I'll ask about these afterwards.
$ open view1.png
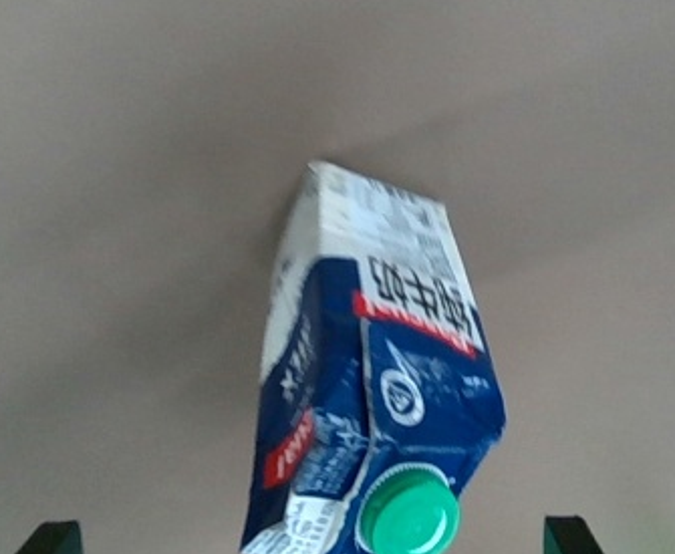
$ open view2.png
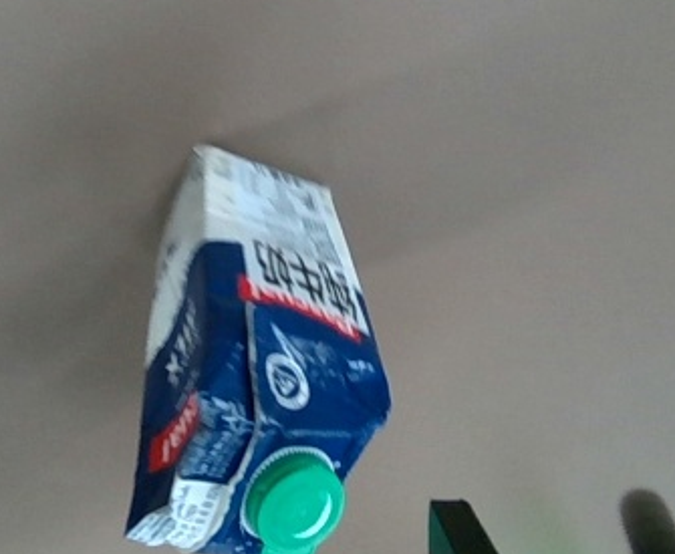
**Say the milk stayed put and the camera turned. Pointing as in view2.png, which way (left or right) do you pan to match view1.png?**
left

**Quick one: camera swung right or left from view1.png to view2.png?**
right

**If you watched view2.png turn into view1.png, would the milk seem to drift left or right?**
right

